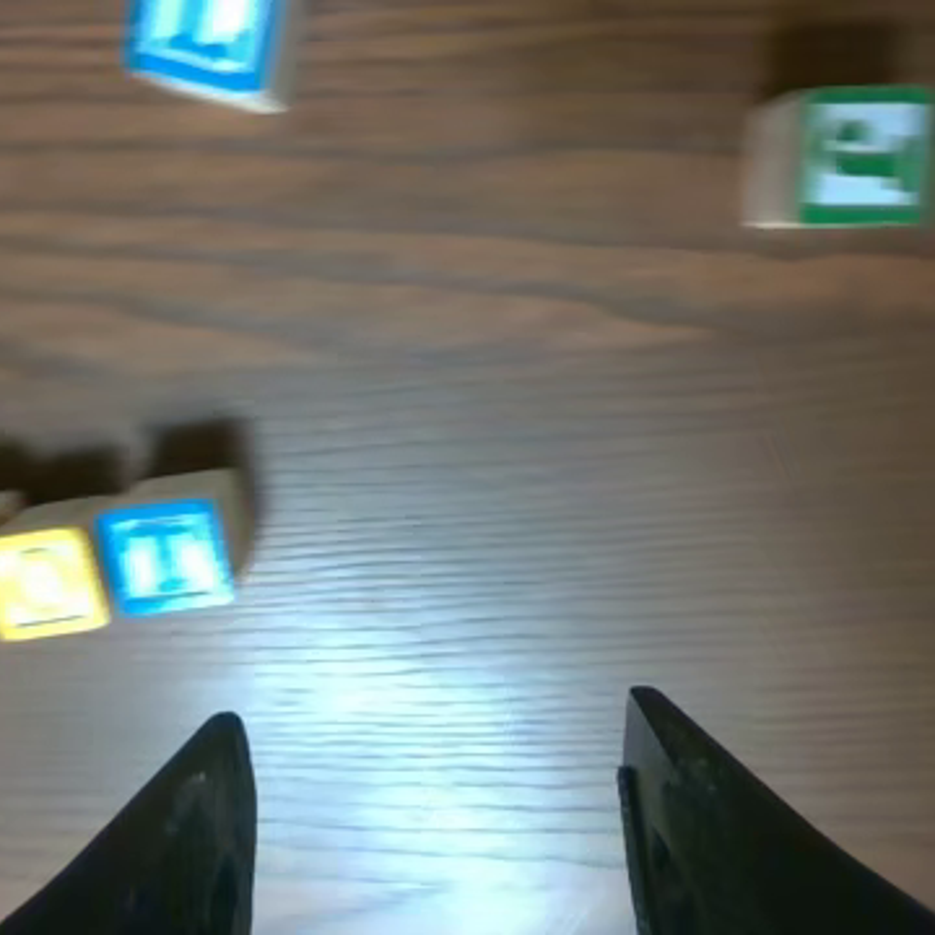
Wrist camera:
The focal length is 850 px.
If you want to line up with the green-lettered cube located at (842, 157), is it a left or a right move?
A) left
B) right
B) right
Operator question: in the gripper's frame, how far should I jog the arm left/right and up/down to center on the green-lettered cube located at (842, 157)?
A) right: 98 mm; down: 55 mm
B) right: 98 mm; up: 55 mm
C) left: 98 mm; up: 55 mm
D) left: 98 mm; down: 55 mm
B) right: 98 mm; up: 55 mm
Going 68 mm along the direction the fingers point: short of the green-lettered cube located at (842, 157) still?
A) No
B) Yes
B) Yes
